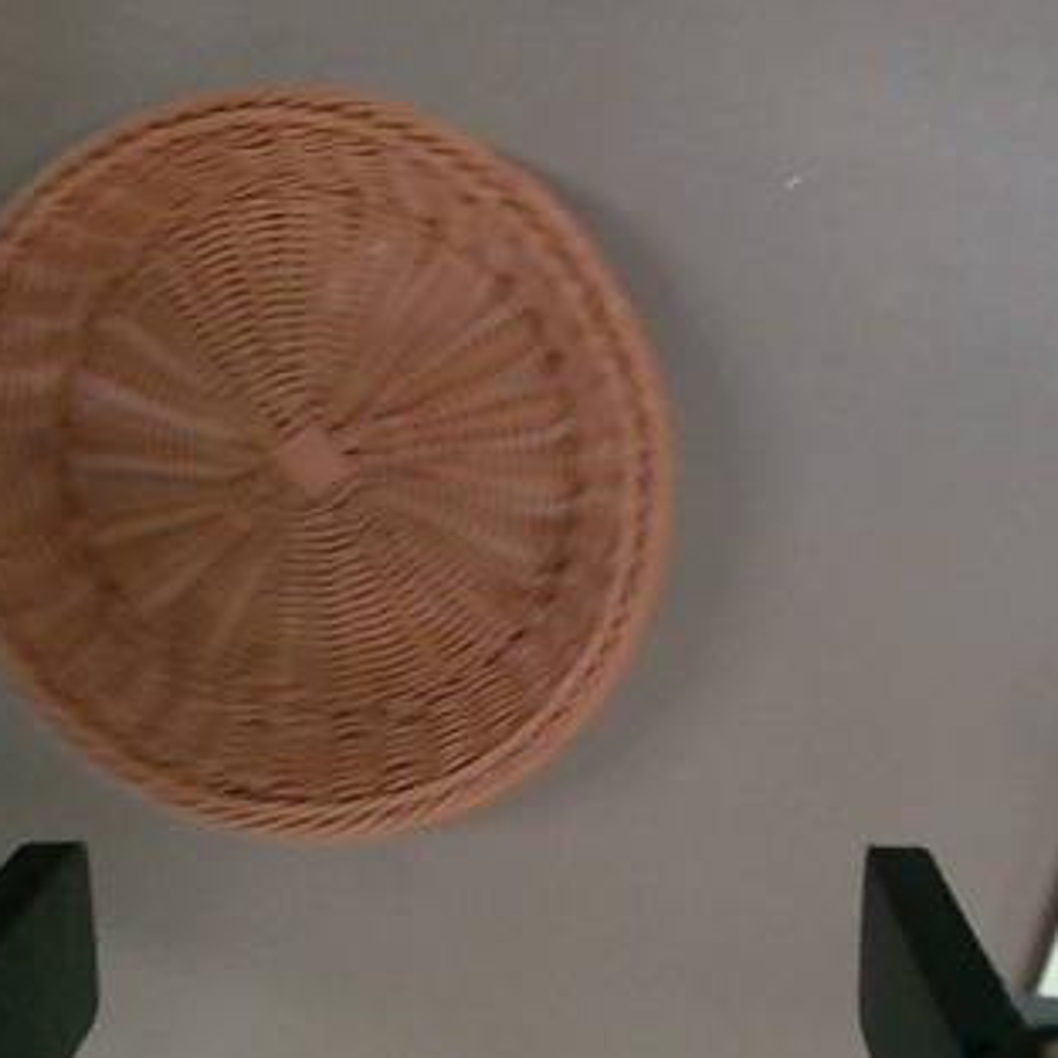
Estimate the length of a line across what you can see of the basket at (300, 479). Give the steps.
Actual size ≈ 28.9 cm
Opposite edges: (298, 89), (298, 835)
Apparent size = 835 - 89 = 746 px
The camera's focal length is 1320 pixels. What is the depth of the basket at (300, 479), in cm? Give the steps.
Distance from the camera = focal length · actual size / apparent size = 1320 · 28.9 / 746 = 51.1 cm
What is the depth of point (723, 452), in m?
0.537
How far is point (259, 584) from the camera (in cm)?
55.2
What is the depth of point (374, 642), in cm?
55.0
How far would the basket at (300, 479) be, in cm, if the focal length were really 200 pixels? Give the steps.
Distance from the camera = focal length · actual size / apparent size = 200 · 28.9 / 746 = 7.7 cm
